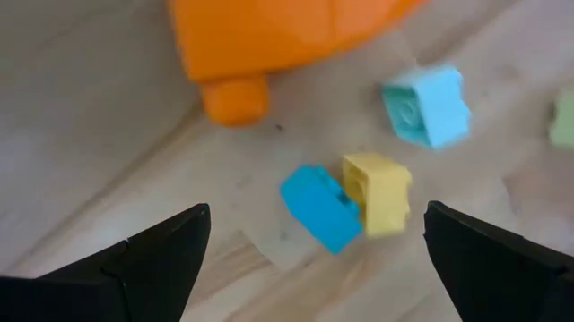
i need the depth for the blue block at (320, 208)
approximately 5.0in
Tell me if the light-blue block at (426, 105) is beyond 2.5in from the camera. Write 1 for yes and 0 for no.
1
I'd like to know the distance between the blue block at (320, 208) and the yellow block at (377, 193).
approximately 1.0in
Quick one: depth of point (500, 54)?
approximately 6.1in
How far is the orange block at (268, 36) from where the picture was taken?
approximately 4.0in
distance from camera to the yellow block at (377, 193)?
approximately 5.1in
